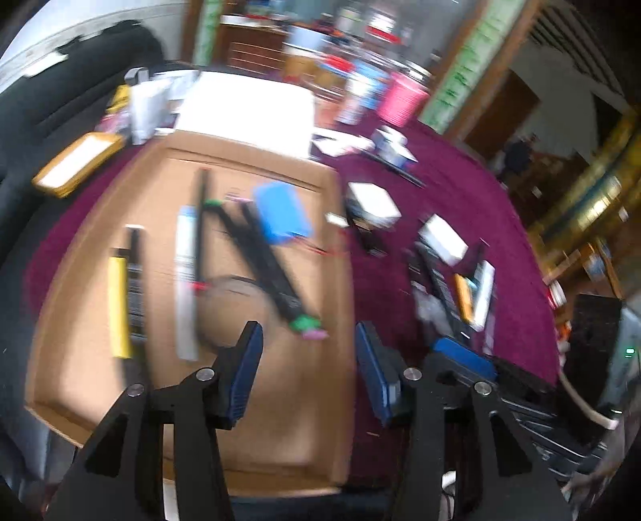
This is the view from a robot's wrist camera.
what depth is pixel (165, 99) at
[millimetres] 608 millimetres
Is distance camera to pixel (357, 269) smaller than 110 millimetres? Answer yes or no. no
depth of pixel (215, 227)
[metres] 0.210 metres
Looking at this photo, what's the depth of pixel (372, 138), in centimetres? 44.0 centimetres
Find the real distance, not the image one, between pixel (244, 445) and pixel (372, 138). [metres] 0.514 metres
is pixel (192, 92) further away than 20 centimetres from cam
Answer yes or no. yes
